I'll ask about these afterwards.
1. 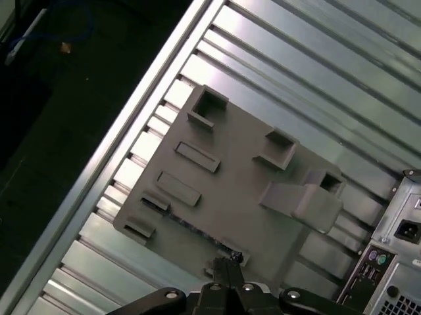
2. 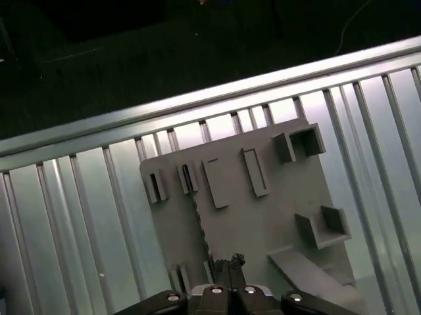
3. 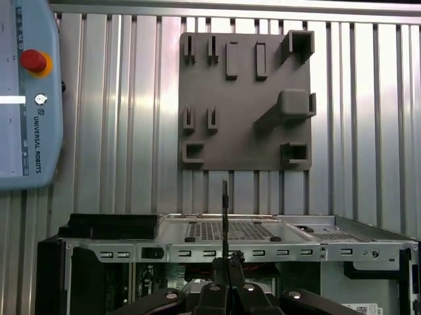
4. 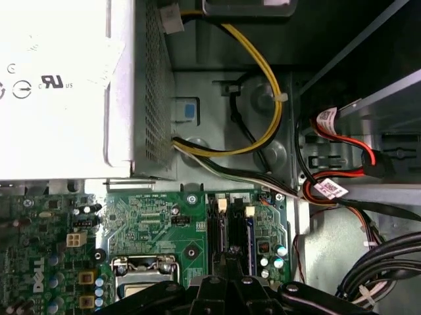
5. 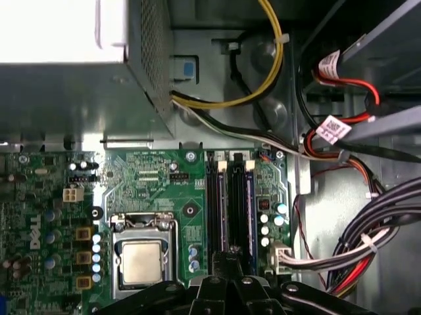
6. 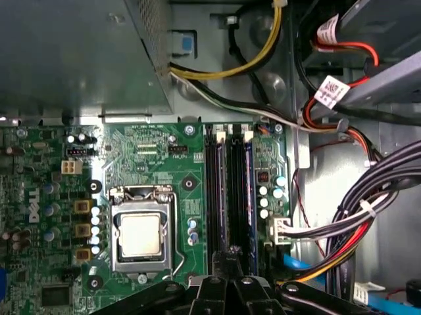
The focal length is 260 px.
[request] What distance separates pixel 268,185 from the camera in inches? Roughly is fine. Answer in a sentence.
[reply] The estimated depth of pixel 268,185 from the camera is 8 in.
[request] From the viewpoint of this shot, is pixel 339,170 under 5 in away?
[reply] no
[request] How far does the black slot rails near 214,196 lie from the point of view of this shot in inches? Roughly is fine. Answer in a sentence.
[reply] The camera's distance to the black slot rails near 214,196 comes out to 8 in.
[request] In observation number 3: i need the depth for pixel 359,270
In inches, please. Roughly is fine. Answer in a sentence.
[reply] The camera sees pixel 359,270 at a depth of 9 in.
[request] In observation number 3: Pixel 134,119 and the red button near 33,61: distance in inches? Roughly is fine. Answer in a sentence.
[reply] A string stretched from pixel 134,119 to the red button near 33,61 would measure 6 in.
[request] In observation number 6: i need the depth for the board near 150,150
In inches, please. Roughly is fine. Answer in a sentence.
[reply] The board near 150,150 appears at a camera distance of 8 in.
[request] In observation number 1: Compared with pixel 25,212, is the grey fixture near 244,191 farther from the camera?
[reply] no
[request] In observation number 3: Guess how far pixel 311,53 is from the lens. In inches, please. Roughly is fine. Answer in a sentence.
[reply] The estimated depth of pixel 311,53 from the camera is 15 in.
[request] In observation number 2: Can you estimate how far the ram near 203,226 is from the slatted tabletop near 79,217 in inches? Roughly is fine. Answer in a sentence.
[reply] The real-world distance between the slatted tabletop near 79,217 and the ram near 203,226 is approximately 6 in.
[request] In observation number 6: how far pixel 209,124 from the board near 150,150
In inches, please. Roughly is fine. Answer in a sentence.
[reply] Between pixel 209,124 and the board near 150,150, the distance is 2 in.
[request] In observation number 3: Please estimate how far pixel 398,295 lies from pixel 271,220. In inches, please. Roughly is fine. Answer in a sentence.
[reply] As the crow flies, pixel 398,295 to pixel 271,220 is 6 in.
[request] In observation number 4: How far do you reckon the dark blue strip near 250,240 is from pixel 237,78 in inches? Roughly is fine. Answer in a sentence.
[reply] A straight line from the dark blue strip near 250,240 to pixel 237,78 would be 6 in long.
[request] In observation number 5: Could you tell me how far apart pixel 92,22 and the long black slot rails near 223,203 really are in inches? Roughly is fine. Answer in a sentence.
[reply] A straight line from pixel 92,22 to the long black slot rails near 223,203 would be 6 in long.
